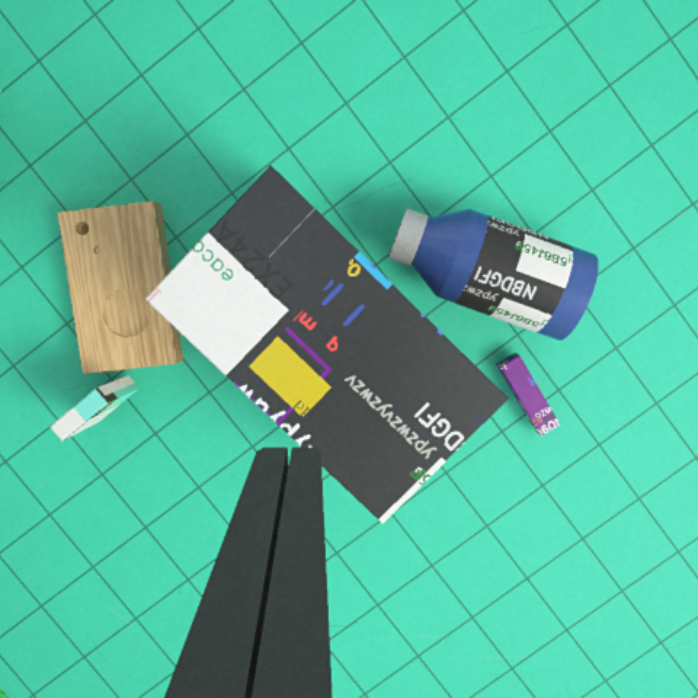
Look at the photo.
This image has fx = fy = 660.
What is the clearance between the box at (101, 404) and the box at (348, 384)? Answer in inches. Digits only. 3
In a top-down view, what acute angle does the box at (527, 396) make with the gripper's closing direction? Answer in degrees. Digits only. 59
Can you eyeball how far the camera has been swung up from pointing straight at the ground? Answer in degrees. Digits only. 6
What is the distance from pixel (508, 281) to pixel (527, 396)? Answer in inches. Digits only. 3
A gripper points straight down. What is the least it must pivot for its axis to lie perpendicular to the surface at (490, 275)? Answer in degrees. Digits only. 14
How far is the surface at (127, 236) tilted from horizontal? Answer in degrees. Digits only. 0
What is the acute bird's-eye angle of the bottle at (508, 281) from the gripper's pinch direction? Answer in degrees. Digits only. 20
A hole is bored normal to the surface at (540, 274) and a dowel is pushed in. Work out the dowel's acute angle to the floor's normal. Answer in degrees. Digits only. 7
